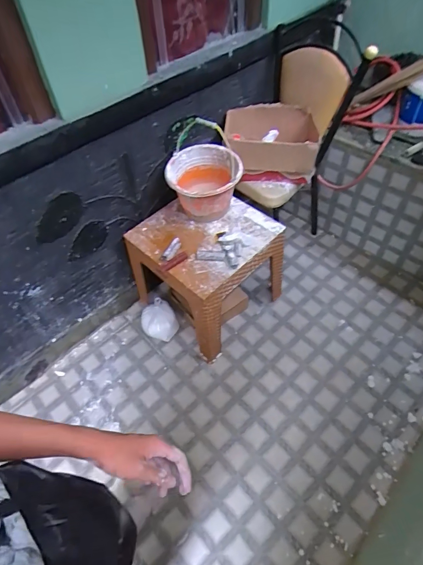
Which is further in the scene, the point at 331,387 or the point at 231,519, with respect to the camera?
the point at 331,387

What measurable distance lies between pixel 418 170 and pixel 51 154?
127.0 centimetres

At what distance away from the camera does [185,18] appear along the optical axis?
0.986m

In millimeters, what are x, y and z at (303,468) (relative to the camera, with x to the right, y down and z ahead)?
(327, 660, 1303)

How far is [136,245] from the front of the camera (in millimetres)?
1348

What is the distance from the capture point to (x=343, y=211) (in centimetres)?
172.2

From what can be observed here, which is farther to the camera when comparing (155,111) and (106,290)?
(106,290)

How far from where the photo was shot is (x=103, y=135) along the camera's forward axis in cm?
108.7

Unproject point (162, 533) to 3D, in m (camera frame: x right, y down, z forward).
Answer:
(-0.160, 0.821, 1.201)

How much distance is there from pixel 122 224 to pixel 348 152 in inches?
38.43

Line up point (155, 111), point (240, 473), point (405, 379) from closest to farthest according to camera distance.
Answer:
point (155, 111)
point (240, 473)
point (405, 379)

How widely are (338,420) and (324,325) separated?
0.401 metres

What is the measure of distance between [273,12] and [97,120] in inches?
26.19

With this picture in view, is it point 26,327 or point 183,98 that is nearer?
point 183,98

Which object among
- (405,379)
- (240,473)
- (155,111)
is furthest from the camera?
(405,379)

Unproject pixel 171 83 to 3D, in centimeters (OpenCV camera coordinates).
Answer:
(-12.7, -62.3, 112.3)

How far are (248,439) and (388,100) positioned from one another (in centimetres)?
139.0

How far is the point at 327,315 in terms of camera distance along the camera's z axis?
5.367 feet

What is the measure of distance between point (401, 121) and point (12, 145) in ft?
4.507

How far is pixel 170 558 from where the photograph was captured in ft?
3.832

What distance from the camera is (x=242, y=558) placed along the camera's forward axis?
116.3 centimetres

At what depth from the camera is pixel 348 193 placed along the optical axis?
1.623 meters

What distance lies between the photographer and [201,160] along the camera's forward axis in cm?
136.8
